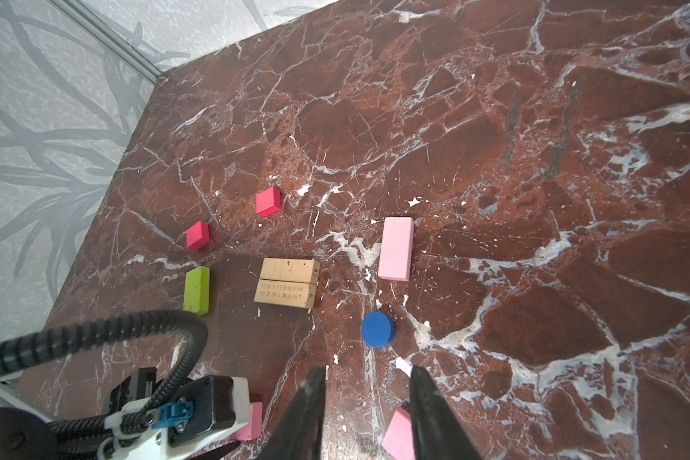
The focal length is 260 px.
Horizontally in the photo, is the path from the lime-green bar at <198, 276> to the pale pink bar at <398, 225> to the right or to the left?
A) left B) right
Answer:
B) right
Would a person carrying the pale pink bar at <398, 225> over to the tan bar at <286, 293> have to move it toward the right or the left side of the photo?
A) right B) left
Answer:
B) left
The blue disc is the goal; which way does the lime-green bar at <198, 276> move relative to the camera: farther or closer?
A) farther B) closer
Answer:
B) closer
To get to the lime-green bar at <198, 276> in this view, which way must the blue disc slide, left or right?
A) left B) right
Answer:
A) left
